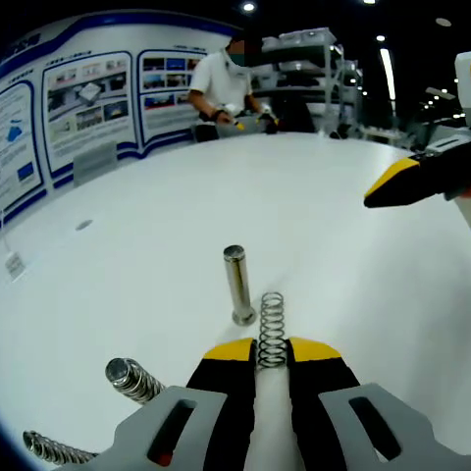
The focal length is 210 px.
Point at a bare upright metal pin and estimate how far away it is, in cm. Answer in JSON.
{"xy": [235, 285], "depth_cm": 11.5}
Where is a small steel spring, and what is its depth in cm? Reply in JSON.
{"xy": [271, 327], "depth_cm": 13.0}
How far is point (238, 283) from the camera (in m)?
0.115
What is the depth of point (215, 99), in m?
1.120
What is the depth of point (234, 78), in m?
1.097
